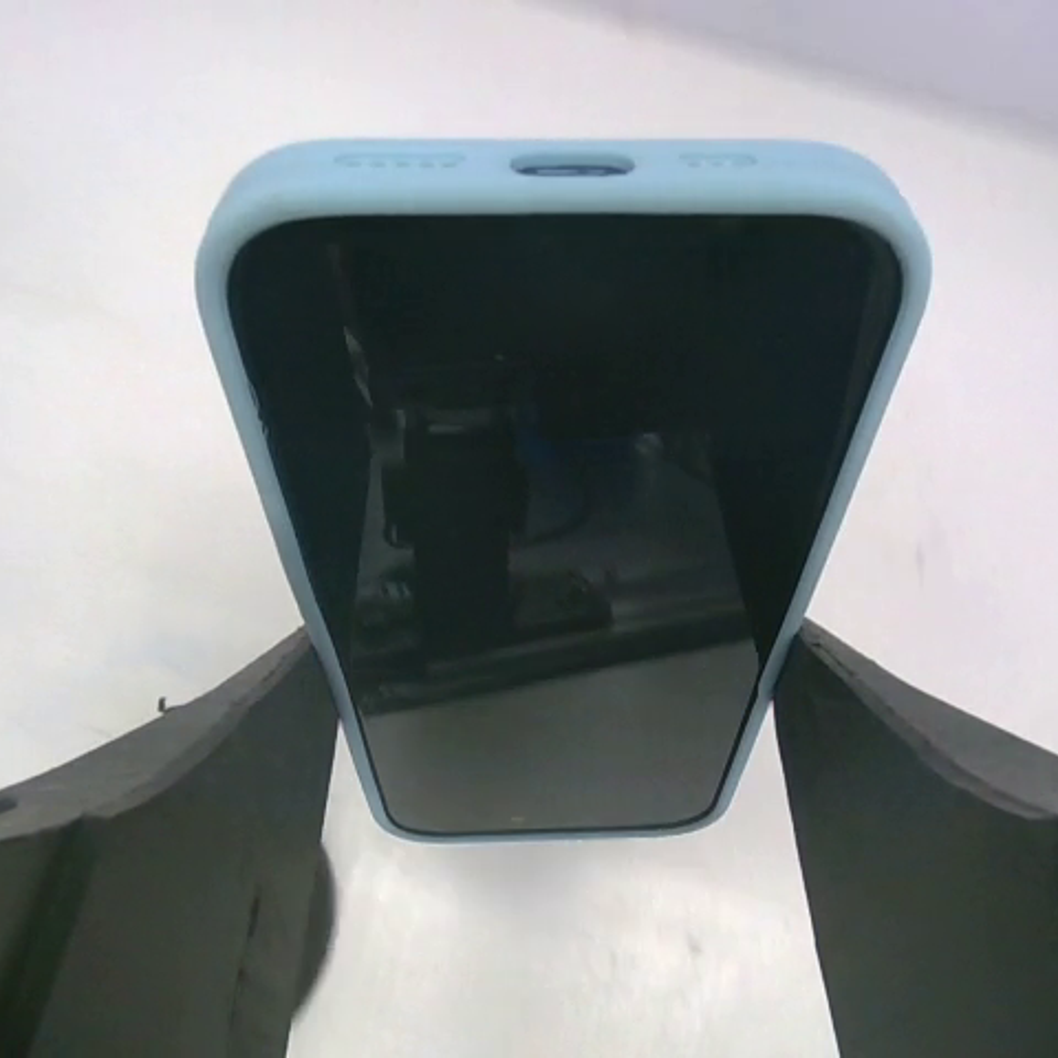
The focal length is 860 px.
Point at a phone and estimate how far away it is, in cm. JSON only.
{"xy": [556, 391], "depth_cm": 9.5}
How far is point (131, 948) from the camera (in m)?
0.075
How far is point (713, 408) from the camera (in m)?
0.098
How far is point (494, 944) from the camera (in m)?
0.328
